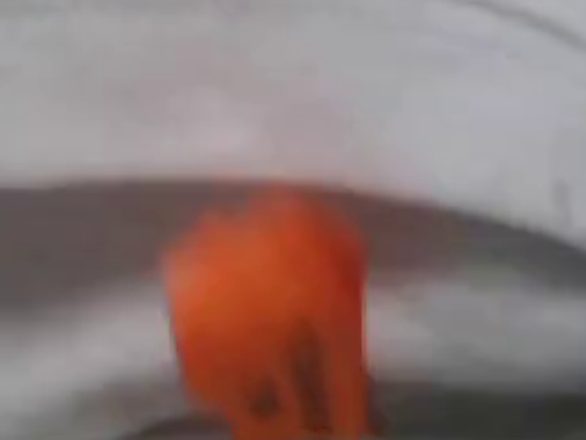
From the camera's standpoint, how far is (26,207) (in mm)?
103

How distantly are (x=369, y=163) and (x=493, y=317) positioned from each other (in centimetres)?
2.2

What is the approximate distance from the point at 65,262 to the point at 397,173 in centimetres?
3.3

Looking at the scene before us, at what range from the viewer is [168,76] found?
0.10 metres

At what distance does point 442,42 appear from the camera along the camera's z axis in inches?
3.79

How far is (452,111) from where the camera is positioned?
9.7cm

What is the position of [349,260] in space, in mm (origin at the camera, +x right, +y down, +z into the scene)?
(5, 4, 105)

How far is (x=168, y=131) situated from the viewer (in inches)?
3.79

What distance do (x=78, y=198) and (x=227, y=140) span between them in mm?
16

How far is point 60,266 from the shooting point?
10.7 centimetres

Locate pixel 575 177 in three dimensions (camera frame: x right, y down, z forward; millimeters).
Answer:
(24, -4, 99)

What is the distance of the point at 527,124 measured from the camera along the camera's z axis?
0.322ft

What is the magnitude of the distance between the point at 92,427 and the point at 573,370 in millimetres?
47

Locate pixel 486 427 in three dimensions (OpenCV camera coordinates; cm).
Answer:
(2.0, 2.1, 12.2)

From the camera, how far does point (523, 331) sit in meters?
0.11

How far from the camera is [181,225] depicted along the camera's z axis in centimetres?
10.5

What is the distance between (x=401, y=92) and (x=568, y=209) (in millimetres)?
18
